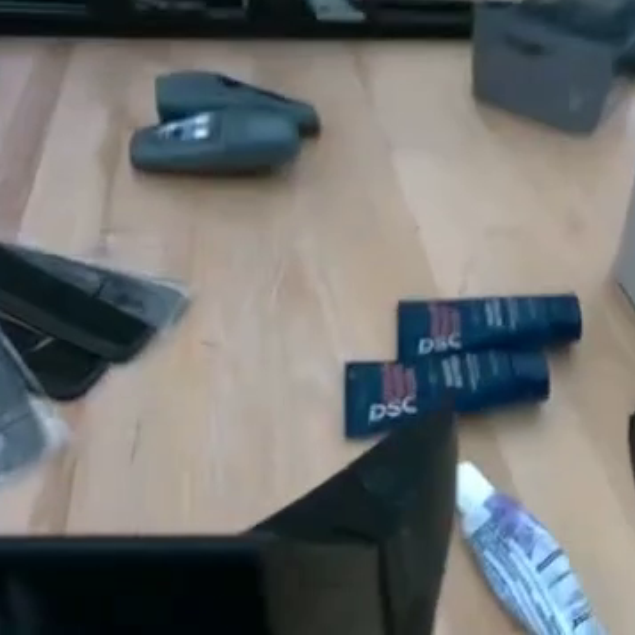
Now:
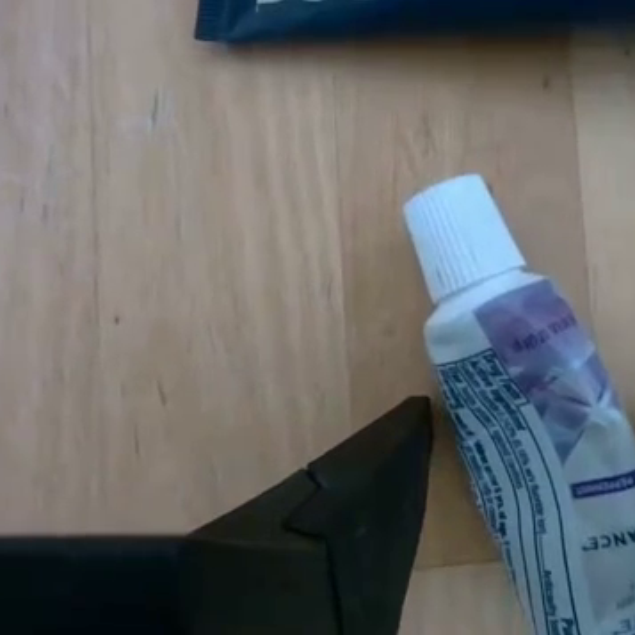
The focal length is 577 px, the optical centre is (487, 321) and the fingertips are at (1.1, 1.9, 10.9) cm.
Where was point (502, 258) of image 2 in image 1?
[488, 488]
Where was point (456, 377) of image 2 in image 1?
[481, 535]
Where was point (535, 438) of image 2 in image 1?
[517, 553]
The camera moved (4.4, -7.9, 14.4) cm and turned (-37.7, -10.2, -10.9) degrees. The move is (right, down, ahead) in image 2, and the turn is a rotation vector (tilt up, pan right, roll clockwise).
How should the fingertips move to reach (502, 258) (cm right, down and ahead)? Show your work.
Same point in image 1: (488, 488)
Lens distortion: small
Without the rotation = (488, 488) rotated by (37.7, 10.2, 10.9) degrees = (602, 102)
Shift in y = 102 - 258 = -156 px
Pixels from centre = 102 - 321 = -219 px
Depth = (focal length * move down - pixels from centre * move ahead) / shift = (577 * (-7.9) - (-219) * 14.4) / (-156) = (-4558.3 - (-3153.6)) / (-156) = -1404.7 / (-156) = 9.0 cm
Right of the camera = (x - centre x) * depth / focal length = (502 - 487) * 9.0 / 577 = 0.2 cm
Down from the camera = (y - centre y) * depth / focal length = (258 - 321) * 9.0 / 577 = -1.0 cm
From the fingertips = (right, down, depth) - fingertips = (0.2, -1.0, 9.0) - (1.1, 1.9, 10.9) = (-0.9, -2.9, -1.9) cm
Between the fingers? no
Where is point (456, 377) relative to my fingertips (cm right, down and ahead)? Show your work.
Same point in image 1: (481, 535)
Lens distortion: small
Without the rotation = (481, 535) rotated by (37.7, 10.2, 10.9) degrees = (584, 148)
Shift in y = 148 - 377 = -229 px
Pixels from centre = 148 - 321 = -173 px
Depth = (focal length * move down - pixels from centre * move ahead) / shift = (577 * (-7.9) - (-173) * 14.4) / (-229) = (-4558.3 - (-2491.2)) / (-229) = -2067.1 / (-229) = 9.0 cm
Right of the camera = (x - centre x) * depth / focal length = (456 - 487) * 9.0 / 577 = -0.5 cm
Down from the camera = (y - centre y) * depth / focal length = (377 - 321) * 9.0 / 577 = 0.9 cm
From the fingertips = (right, down, depth) - fingertips = (-0.5, 0.9, 9.0) - (1.1, 1.9, 10.9) = (-1.6, -1.0, -1.9) cm
Between the fingers? maybe
